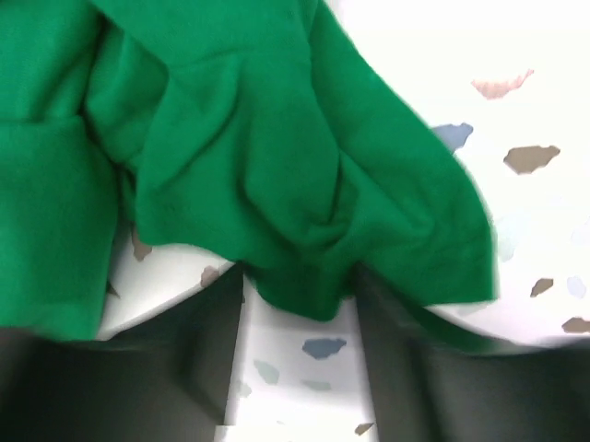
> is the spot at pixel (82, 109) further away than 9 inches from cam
no
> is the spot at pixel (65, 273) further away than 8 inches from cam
no
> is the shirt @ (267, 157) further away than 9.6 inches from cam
no
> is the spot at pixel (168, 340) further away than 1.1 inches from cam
yes
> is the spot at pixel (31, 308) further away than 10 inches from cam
no
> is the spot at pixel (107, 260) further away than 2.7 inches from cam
yes
